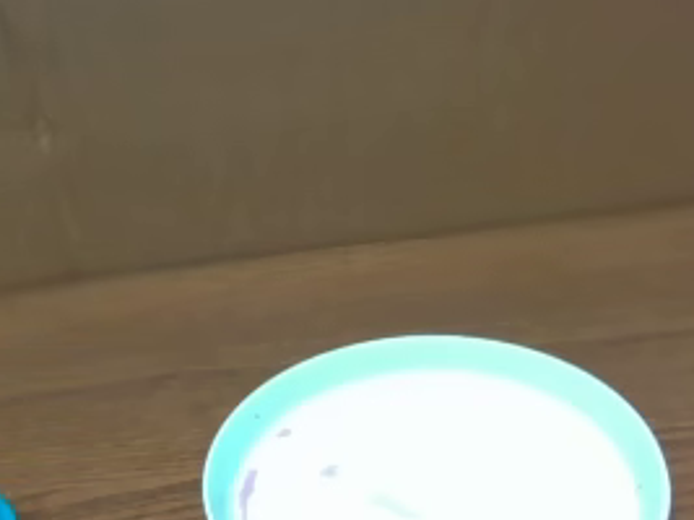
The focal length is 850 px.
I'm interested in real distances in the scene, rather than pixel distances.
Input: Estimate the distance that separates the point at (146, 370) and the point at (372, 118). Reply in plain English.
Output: 23.4 cm or so.
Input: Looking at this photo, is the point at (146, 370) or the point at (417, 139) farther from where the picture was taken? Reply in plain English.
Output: It would be the point at (417, 139).
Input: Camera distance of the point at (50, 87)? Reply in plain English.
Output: About 56.6 cm.
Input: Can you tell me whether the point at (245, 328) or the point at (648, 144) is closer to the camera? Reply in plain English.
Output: The point at (245, 328) is in front.
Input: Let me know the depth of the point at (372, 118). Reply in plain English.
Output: 59.3 cm or so.
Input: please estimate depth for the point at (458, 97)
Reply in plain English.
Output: Roughly 59.1 cm from the viewpoint.
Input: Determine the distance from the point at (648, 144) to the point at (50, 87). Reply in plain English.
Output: ~41.8 cm
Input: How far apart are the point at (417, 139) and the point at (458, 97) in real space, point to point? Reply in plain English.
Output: approx 3.9 cm
